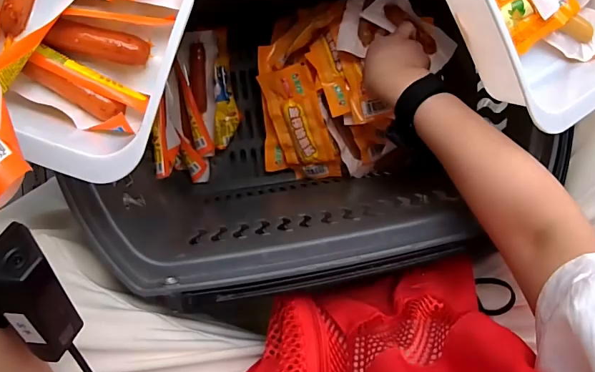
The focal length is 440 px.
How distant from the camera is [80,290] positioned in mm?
330

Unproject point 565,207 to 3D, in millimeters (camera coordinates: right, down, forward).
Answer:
(192, 19, 276)

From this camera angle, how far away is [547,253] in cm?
27.2

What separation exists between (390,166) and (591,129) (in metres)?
0.342

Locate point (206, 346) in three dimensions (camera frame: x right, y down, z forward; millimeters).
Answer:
(-77, 138, 355)

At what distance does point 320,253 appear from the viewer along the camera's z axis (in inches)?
14.55

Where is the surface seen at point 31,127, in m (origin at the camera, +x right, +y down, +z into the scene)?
(-0.208, -0.042, 0.297)

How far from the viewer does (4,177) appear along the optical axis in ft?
0.412

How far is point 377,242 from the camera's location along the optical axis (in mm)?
376

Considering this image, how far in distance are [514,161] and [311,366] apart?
0.723ft

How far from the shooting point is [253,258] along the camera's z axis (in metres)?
0.368

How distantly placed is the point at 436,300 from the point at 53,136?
0.346 metres

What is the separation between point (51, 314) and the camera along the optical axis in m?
0.166

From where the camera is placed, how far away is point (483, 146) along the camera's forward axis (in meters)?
0.335

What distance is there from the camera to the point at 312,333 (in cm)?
34.1
